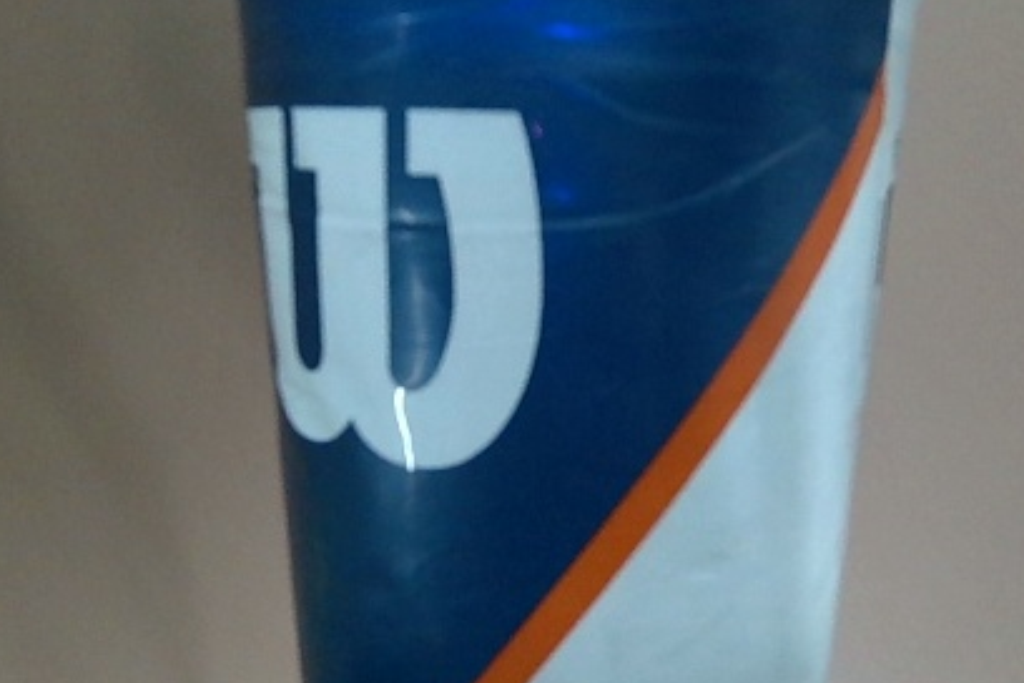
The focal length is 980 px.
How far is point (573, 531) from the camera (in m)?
0.093
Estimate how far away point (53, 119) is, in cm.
26.2
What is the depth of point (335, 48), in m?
0.087
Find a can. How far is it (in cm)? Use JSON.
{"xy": [576, 71], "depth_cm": 8.4}
